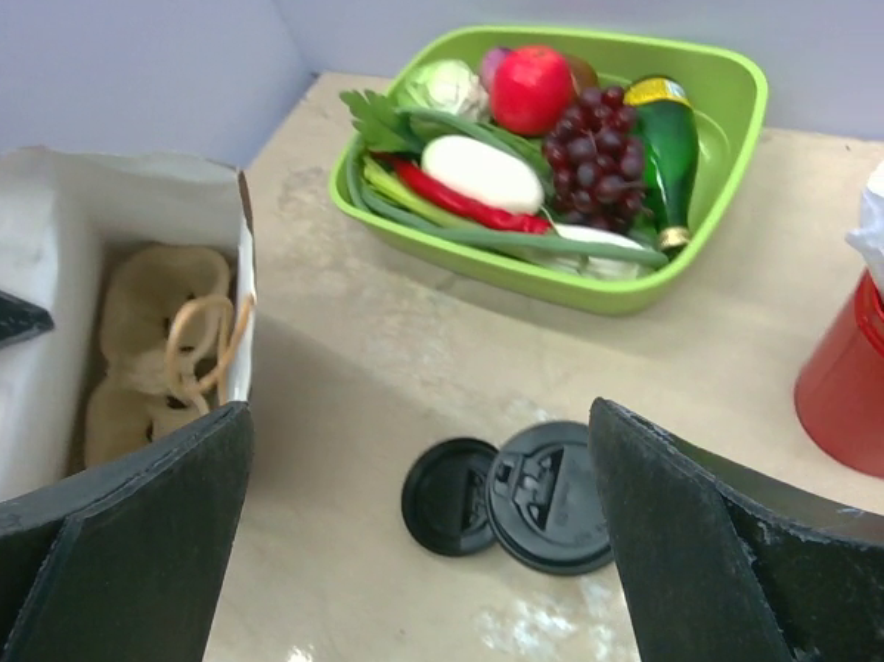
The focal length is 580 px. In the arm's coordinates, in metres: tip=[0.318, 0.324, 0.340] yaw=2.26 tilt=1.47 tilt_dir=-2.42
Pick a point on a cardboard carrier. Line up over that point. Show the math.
Cardboard carrier: pixel (132, 246)
Going straight down, the gripper lands at: (554, 610)
Gap right in the picture ~ -0.234 m
Gap up in the picture ~ 0.204 m
Picture right, in the arm's axes = (cos(yaw), sin(yaw)) = (cos(2.26), sin(2.26)) = (-0.636, 0.772)
Picture up, in the arm's axes = (-sin(yaw), cos(yaw)) = (-0.772, -0.636)
Move = gap right * picture right + gap up * picture up = -0.234 * (-0.636, 0.772) + 0.204 * (-0.772, -0.636) = (-0.009, -0.310) m
New position = tip + move = (0.318, 0.324) + (-0.009, -0.310) = (0.309, 0.014) m
Distance to move = sqrt((-0.009)**2 + (-0.310)**2) = 0.310 m
Already lined up (within 0.02 m)? 0.310 >= 0.02, so no
